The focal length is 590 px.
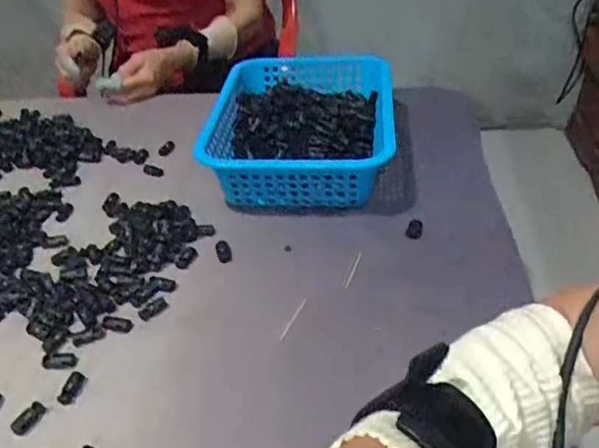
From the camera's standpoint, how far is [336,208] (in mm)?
665

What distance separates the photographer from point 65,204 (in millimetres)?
716

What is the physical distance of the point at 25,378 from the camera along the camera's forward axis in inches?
19.79

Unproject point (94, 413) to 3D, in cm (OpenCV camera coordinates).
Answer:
(-16.5, 15.2, 47.3)

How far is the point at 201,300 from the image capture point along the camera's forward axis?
57.6cm

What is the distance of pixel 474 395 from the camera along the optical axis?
0.832ft

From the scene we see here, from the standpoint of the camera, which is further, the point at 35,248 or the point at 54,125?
the point at 54,125

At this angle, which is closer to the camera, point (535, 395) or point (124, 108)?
point (535, 395)

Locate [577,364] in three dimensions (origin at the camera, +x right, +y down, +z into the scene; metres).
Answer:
(0.132, 0.067, 0.280)

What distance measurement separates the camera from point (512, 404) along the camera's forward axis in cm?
26.0

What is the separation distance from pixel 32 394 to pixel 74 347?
5.3 cm

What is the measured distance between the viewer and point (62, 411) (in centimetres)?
47.7

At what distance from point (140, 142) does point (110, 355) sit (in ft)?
1.831

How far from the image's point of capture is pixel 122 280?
0.592m

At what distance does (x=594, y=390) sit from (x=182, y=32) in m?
0.895

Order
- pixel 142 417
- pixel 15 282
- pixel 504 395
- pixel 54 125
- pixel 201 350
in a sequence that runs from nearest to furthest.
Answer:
pixel 504 395
pixel 142 417
pixel 201 350
pixel 15 282
pixel 54 125

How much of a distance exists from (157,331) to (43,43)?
131.8 centimetres

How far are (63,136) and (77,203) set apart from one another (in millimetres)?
180

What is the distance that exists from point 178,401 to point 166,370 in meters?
0.036

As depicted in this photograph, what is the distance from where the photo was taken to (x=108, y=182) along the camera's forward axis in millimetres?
750

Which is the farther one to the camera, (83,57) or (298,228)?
(83,57)

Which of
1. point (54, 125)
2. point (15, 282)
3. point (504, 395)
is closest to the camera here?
point (504, 395)

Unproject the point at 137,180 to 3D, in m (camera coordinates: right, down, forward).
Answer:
(-0.206, -0.055, 0.748)
